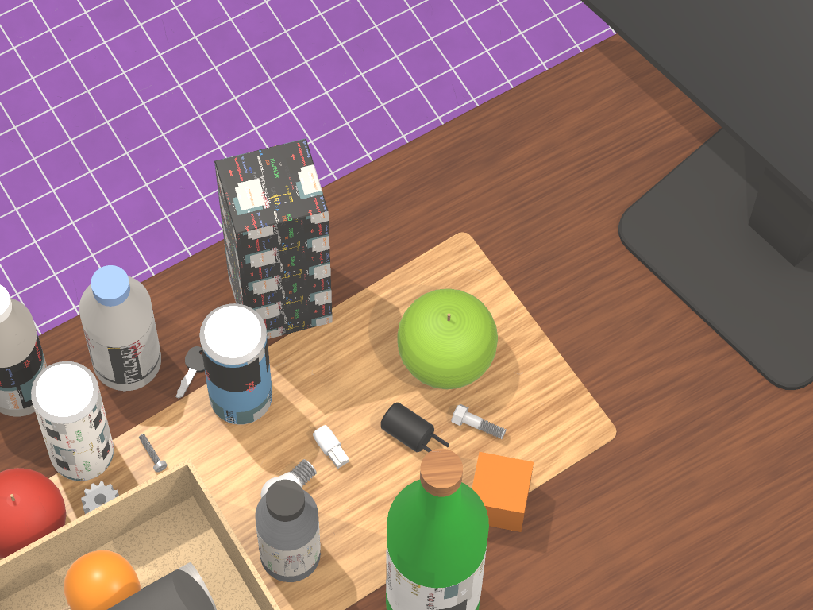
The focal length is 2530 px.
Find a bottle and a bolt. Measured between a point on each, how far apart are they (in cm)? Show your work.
Bottle: at (436, 540), depth ≈ 184.5 cm
Bolt: at (152, 454), depth ≈ 209.5 cm
Difference in the image plane ≈ 23.6 cm
Depth difference = 209.5 - 184.5 = 25.0 cm
Total distance = sqrt(difference in the image plane^2 + depth difference^2) = sqrt(23.6^2 + 25.0^2) = 34.4 cm
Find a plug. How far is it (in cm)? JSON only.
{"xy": [409, 428], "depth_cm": 208.9}
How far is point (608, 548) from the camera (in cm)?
207.5
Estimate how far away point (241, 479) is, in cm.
209.5
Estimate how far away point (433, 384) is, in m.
2.09
